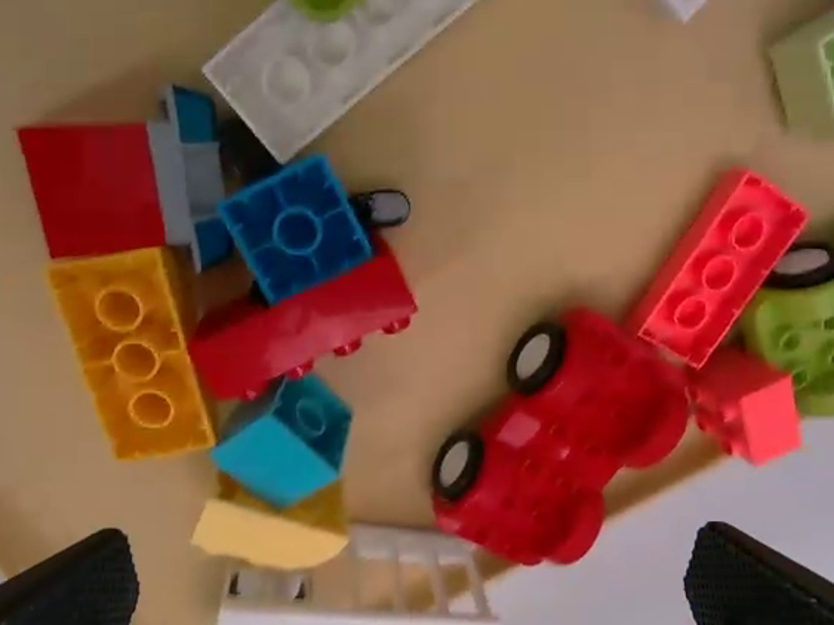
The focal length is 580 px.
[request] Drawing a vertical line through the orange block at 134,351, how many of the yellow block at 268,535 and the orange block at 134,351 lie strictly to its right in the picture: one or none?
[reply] one
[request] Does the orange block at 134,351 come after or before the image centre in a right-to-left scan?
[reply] after
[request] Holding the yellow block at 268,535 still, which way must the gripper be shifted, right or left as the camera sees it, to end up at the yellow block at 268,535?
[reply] left
